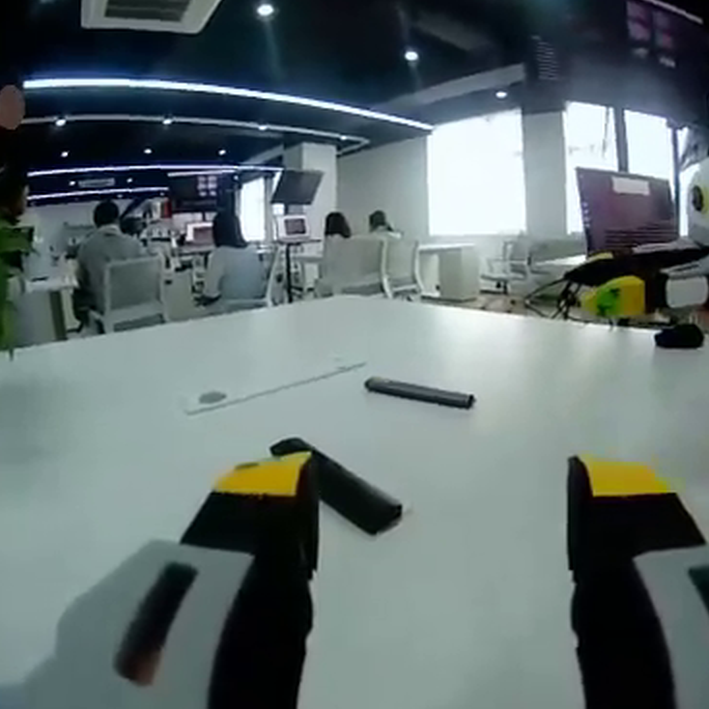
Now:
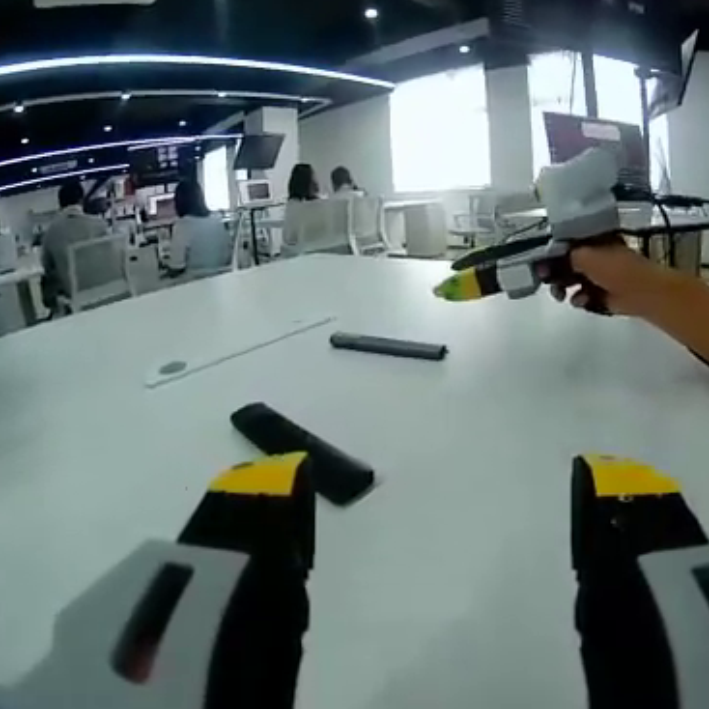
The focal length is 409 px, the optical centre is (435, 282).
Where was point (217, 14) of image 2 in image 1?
[260, 49]
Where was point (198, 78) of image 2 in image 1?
[239, 109]
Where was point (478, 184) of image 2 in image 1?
[512, 230]
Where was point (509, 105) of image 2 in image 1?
[544, 151]
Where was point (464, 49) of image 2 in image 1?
[501, 94]
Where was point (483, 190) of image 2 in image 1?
[518, 236]
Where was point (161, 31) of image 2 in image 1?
[204, 61]
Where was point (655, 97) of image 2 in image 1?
[686, 148]
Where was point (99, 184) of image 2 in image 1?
[135, 204]
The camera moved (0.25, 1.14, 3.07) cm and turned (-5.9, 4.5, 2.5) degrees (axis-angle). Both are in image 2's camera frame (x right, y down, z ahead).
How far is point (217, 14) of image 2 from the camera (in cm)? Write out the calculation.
In image 1: (260, 49)
Lens distortion: too large to triangulate
Depth by eye ~ 276.9 cm
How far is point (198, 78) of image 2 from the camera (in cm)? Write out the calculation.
In image 1: (239, 109)
Lens distortion: too large to triangulate
Depth by eye ~ 417.6 cm
